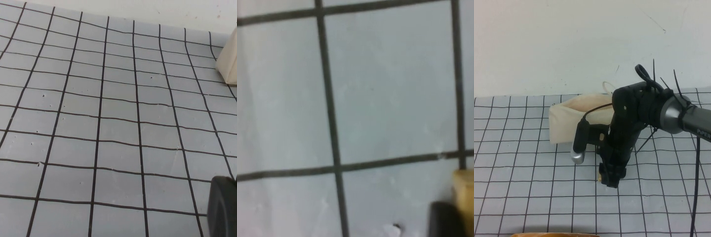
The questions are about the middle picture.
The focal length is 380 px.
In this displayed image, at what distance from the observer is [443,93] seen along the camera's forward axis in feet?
0.410

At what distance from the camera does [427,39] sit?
0.123 metres

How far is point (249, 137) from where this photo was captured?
0.129 m

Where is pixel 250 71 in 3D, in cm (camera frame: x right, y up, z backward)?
(-3.5, 1.5, -12.6)

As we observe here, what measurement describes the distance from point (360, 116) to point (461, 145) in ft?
0.117

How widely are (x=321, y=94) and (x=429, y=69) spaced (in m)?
0.036

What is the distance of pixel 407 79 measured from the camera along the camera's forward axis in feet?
0.409

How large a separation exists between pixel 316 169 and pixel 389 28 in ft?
0.175

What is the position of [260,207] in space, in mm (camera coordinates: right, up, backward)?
(-34, -31, -133)

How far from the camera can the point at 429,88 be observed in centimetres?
12.5

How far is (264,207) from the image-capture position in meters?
0.133

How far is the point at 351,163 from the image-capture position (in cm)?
12.9

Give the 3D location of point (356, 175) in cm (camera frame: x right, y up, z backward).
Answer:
(0.0, -2.0, -13.0)

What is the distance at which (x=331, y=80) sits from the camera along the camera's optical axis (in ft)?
0.413

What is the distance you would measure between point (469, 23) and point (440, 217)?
6.1 cm

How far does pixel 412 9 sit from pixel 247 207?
0.286 feet

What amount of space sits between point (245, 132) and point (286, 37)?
3.5 centimetres

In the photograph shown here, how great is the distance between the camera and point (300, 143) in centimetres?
12.9
